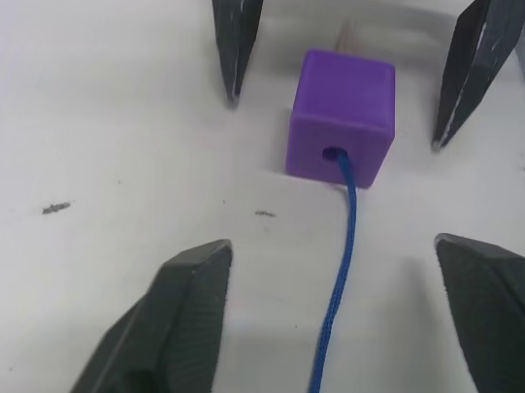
Could you tell me the width of the purple block in centimeters?
2.8
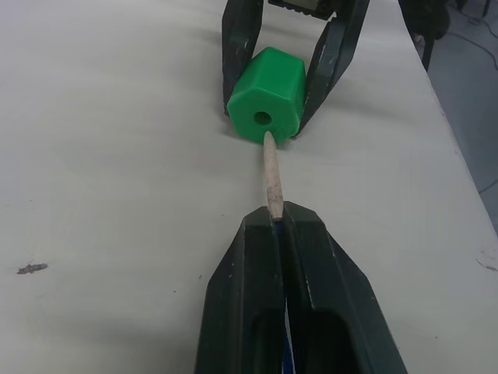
Could you tell me the width of the green block in centimeters?
2.9
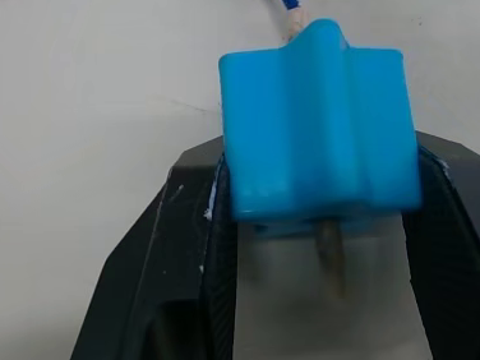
Could you tell me the width of the blue block in centimeters?
3.1
